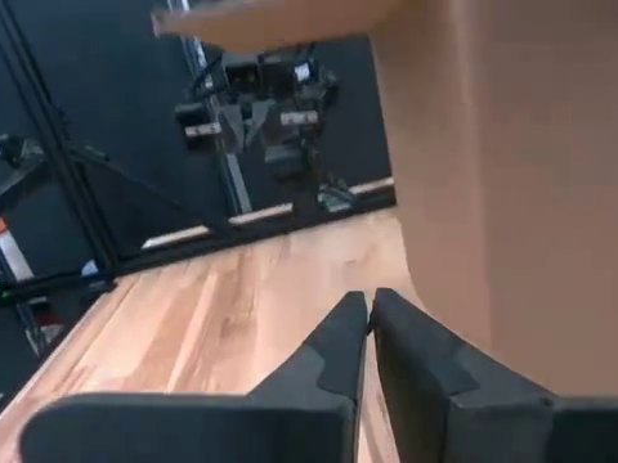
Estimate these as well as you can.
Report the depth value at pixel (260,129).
55 cm.
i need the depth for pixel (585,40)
It's roughly 16 cm from the lens.
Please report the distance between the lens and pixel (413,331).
That's 8 cm.
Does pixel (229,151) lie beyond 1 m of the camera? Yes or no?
No.
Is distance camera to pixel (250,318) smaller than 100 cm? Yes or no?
Yes.
